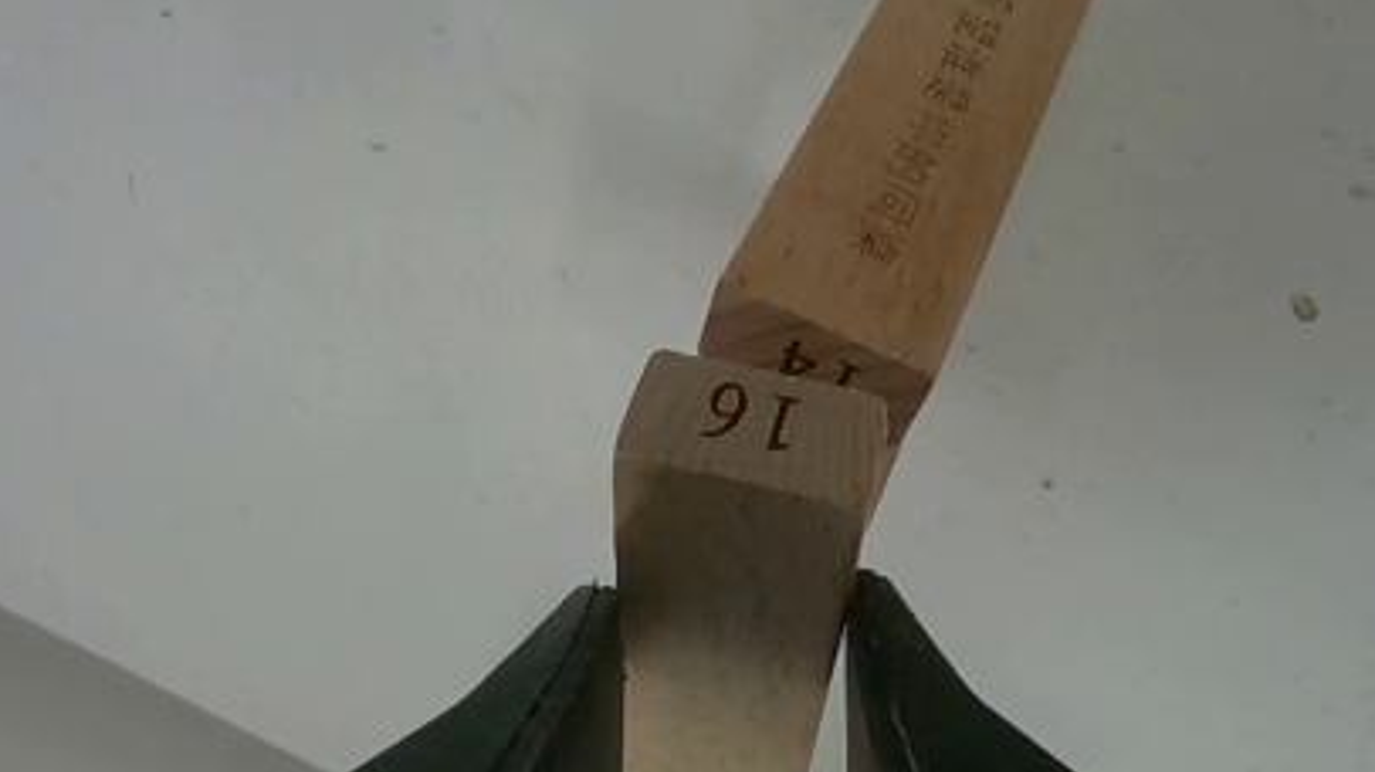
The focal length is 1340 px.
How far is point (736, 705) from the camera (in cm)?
15.7
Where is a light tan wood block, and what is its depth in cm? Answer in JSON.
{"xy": [746, 465], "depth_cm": 12.5}
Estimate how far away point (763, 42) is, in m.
0.21
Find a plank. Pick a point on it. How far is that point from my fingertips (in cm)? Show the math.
Where the fingertips would meet: at (738, 605), depth ≈ 14.9 cm
Plank: at (858, 262), depth ≈ 14.3 cm
Ahead = object depth - fingertip depth = 14.3 - 14.9 = -0.6 cm
Right of the fingertips ≈ 1.3 cm
Down from the fingertips ≈ -3.7 cm
Distance = √(ahead² + right² + down²) = √((-0.6)² + 1.3² + (-3.7)²) = 4.0 cm
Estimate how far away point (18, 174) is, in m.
0.32
